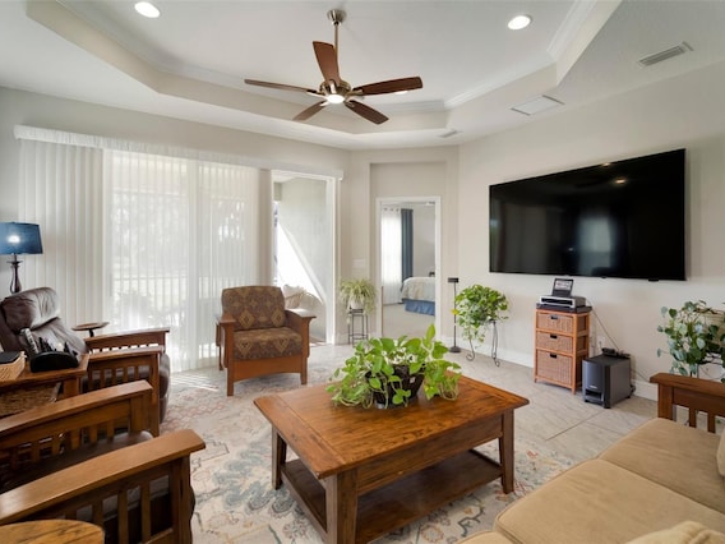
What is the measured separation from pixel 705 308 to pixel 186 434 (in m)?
3.42

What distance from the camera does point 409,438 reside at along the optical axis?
4.95 feet

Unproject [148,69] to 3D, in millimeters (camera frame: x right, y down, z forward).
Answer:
(-1873, -1773, 3154)

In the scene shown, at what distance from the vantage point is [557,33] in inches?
109

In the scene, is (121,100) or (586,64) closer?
(586,64)

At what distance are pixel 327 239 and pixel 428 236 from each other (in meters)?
4.80

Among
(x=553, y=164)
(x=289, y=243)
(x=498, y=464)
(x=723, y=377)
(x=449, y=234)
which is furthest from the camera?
(x=289, y=243)

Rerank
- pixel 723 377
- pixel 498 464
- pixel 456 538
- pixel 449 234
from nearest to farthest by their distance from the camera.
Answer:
pixel 456 538 → pixel 498 464 → pixel 723 377 → pixel 449 234

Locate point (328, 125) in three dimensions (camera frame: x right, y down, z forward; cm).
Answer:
(-40, -172, 423)

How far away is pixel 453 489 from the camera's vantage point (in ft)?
5.78

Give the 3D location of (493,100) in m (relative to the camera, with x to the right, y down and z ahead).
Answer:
(1.34, -1.76, 3.70)

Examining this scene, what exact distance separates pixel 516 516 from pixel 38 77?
14.0 ft

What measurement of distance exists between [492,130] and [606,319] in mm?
2428

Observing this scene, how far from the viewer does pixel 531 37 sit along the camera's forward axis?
111 inches

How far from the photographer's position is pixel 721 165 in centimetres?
271

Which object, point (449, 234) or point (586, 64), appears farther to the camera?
point (449, 234)

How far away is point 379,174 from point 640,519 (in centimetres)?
466

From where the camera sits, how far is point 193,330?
3998 mm

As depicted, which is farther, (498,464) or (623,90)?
(623,90)

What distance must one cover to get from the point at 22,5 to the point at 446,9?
8.68 feet

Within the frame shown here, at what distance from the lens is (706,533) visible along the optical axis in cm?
54

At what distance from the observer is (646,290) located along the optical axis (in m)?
3.15

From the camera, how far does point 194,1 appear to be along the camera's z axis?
2.43m
